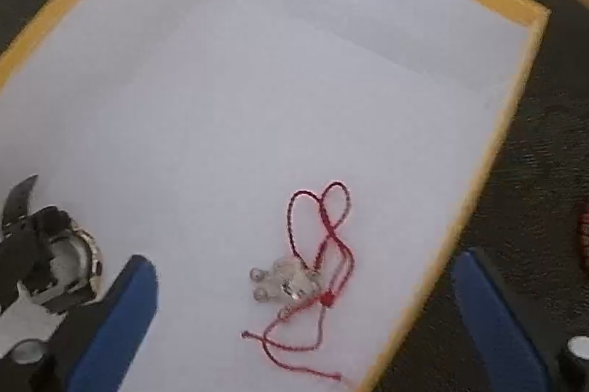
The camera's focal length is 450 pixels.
the small silver charm seen at (288, 282) size along longest axis: 3.8 cm
estimated depth of the small silver charm seen at (288, 282): 25.1 cm
the small silver charm seen at (288, 282) measured width: 2.6 cm
